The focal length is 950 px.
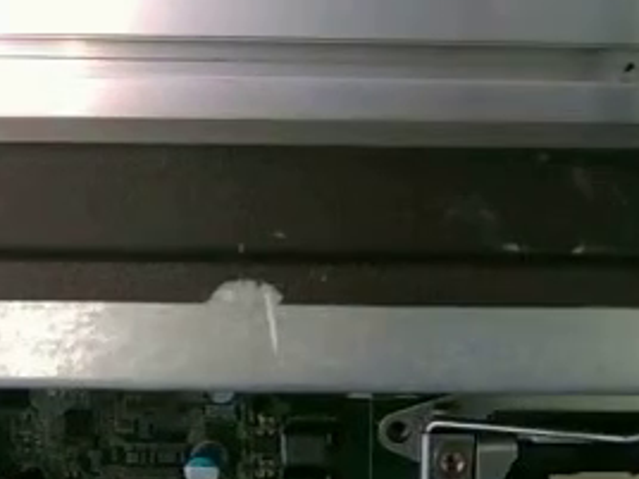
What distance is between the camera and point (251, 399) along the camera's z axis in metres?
0.23

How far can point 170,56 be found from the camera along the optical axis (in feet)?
0.82

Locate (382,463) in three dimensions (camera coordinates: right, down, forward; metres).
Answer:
(0.015, 0.053, 0.229)

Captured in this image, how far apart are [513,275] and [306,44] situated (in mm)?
185

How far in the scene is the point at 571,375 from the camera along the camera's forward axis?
7.0 centimetres

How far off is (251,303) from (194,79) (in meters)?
0.18

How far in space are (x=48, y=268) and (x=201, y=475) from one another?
16.1 centimetres

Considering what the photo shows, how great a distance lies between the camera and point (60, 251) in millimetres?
72

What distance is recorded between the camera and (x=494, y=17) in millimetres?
242

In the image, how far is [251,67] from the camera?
0.25 metres

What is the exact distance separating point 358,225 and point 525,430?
0.537 ft

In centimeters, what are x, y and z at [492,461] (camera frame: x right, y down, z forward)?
(4.0, 5.1, 22.0)

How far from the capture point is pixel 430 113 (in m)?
0.25

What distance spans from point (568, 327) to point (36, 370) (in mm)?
40

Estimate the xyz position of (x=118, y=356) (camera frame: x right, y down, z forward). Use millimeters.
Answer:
(-15, 9, 73)

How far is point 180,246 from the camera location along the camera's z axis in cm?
7.1

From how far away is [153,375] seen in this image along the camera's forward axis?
2.89 inches
